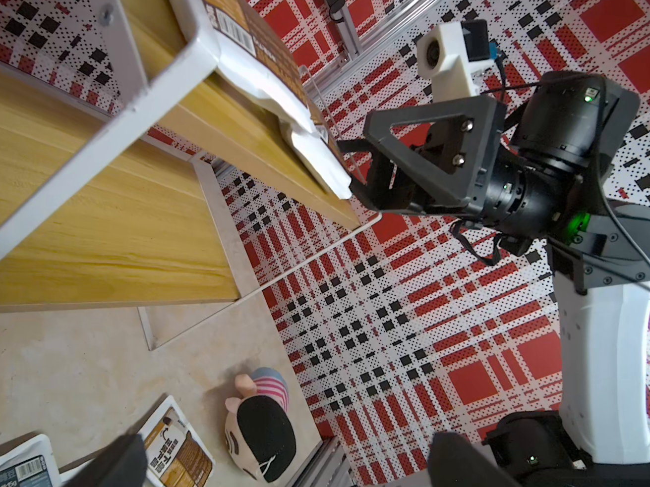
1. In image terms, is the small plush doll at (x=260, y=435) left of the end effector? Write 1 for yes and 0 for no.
1
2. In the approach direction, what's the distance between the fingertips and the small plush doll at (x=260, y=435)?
That'd be 10 inches.
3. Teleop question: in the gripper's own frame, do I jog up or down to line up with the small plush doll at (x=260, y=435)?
Move the gripper down.
